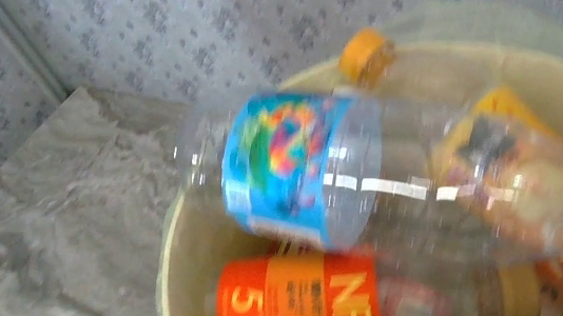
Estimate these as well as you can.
The camera is staying still. Which way should the orange cap located at [368, 57] move so it's centred from side to side in the photo?
a) left
b) right
Answer:
a
Does the orange cap located at [368, 57] have a width smaller than 7 centimetres?
a) Yes
b) No
Answer:
a
To place the blue-labelled bottle located at [293, 173] at the orange-labelled bottle located at [299, 310], would a person move it down or up in the picture?
a) down
b) up
Answer:
a
i want the bin located at [183, 283] where the orange cap located at [368, 57] is. how far left/right, up/down and forward/back in camera terms?
a) 9.1 centimetres to the left, then 11.9 centimetres down, then 3.1 centimetres forward
b) 9.1 centimetres to the left, then 11.9 centimetres up, then 3.1 centimetres forward
c) 9.1 centimetres to the right, then 11.9 centimetres down, then 3.1 centimetres forward
d) 9.1 centimetres to the right, then 11.9 centimetres up, then 3.1 centimetres forward
Answer:
d
Going by the photo, to move the orange-labelled bottle located at [299, 310] to where the bin located at [183, 283] is, would you go right or left?
a) left
b) right
Answer:
a
For the bin located at [183, 283] to end up at the blue-labelled bottle located at [293, 173], does it shift right or left?
a) right
b) left
Answer:
a
